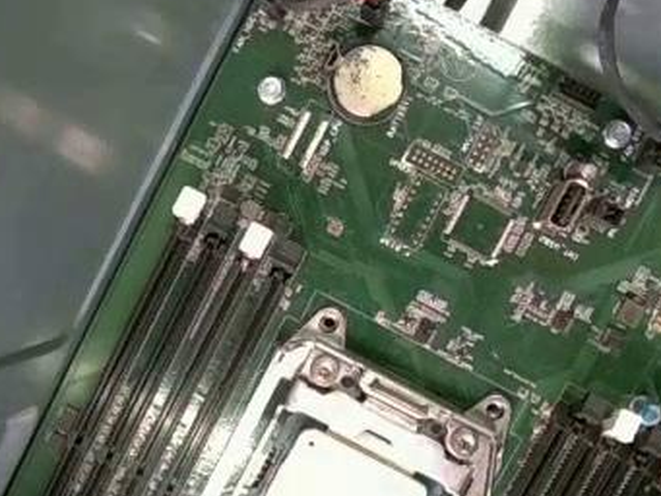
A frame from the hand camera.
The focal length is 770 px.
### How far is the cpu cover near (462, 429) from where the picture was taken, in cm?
I'd say 22.0 centimetres.

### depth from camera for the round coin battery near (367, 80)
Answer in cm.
Roughly 22.1 centimetres from the viewpoint.

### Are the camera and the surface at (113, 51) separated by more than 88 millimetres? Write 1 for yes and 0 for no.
1

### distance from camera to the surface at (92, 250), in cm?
Roughly 20.2 centimetres from the viewpoint.

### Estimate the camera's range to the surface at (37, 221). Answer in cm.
About 15.6 centimetres from the camera.

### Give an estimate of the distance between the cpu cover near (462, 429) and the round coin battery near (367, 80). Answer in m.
Just about 0.104 metres.

